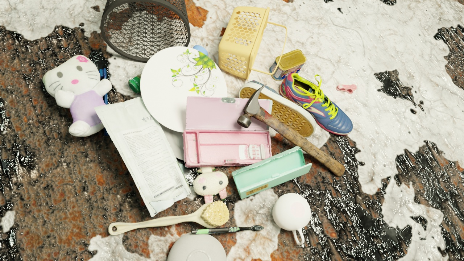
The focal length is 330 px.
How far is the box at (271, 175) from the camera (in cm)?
80.6
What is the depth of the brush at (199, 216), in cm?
75.6
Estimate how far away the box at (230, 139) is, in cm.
84.2
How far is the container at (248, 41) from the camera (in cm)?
93.5
